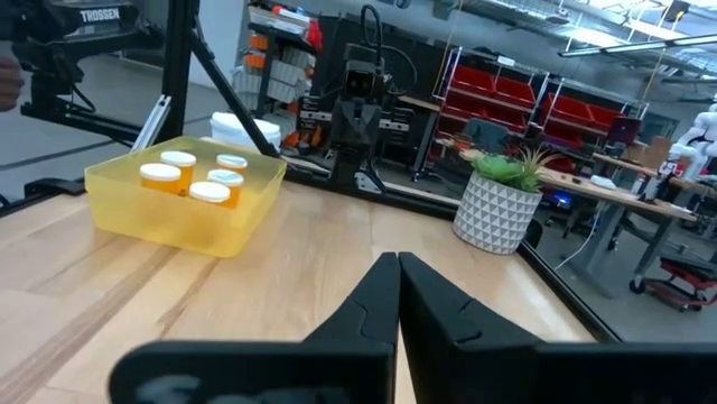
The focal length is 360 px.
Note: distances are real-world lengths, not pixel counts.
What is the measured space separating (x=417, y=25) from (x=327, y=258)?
455.9 centimetres

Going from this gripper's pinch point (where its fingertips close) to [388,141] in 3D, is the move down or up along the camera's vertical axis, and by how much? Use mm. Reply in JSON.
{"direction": "up", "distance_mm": 122}

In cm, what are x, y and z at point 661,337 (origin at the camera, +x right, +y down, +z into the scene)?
(197.6, 87.3, 236.0)

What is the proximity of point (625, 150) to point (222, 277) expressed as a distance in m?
4.157

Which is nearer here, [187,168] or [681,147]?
[187,168]

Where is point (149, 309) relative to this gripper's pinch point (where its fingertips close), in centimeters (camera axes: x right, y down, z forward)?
(-19.8, 7.5, 21.1)

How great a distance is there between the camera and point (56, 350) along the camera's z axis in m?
0.259

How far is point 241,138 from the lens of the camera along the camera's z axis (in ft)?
7.464

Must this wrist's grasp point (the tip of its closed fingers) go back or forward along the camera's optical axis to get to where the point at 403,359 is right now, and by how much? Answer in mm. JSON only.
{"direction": "forward", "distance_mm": 235}

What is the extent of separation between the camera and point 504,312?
1.556 feet

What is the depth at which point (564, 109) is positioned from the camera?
4230 millimetres

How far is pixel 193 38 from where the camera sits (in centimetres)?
65.6

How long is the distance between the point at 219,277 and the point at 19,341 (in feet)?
0.527

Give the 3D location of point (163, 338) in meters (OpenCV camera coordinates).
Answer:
(-0.161, 0.110, 0.294)

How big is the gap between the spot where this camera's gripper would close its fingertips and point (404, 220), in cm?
61.0

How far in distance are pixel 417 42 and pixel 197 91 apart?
2569 mm

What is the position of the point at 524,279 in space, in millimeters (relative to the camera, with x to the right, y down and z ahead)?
(269, 124, 592)

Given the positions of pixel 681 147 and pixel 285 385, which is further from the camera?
pixel 681 147

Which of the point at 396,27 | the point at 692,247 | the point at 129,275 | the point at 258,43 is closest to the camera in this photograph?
the point at 129,275

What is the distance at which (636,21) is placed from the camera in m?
4.180

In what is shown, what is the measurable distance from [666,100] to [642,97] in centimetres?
25.6

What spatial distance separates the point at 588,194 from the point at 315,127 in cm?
247.0

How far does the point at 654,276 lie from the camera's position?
10.166ft

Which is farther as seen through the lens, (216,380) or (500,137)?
(500,137)

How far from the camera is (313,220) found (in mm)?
597

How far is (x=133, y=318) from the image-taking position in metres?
0.307

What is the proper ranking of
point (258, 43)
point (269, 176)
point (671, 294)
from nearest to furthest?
1. point (269, 176)
2. point (258, 43)
3. point (671, 294)
